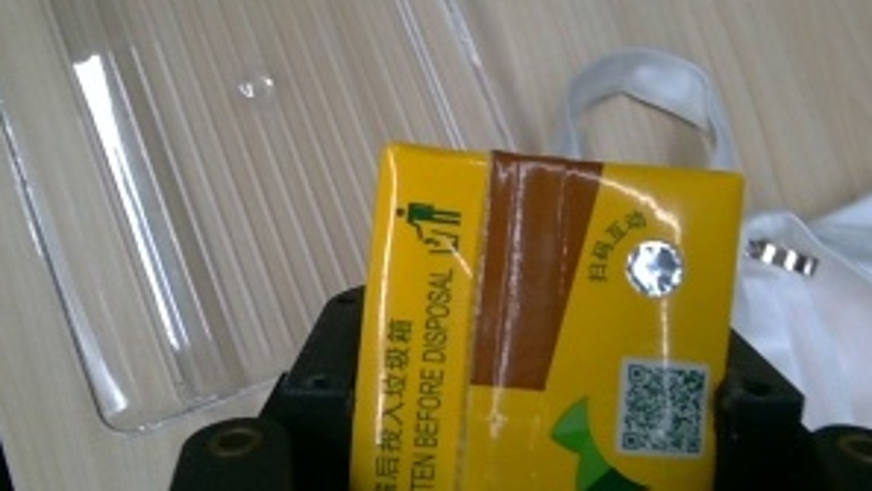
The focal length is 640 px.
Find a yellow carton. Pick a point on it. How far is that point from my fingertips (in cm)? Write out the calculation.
Where the fingertips would meet: at (498, 322), depth ≈ 11.2 cm
Yellow carton: at (550, 280), depth ≈ 7.2 cm
Forward = object depth − fingertip depth = 7.2 − 11.2 = -4.0 cm
Right of the fingertips ≈ 0.3 cm
Down from the fingertips ≈ -0.7 cm
Distance = √(forward² + right² + down²) = √((-4.0)² + 0.3² + (-0.7)²) = 4.1 cm
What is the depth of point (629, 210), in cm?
7.2
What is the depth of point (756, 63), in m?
0.31
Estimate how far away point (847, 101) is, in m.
0.31
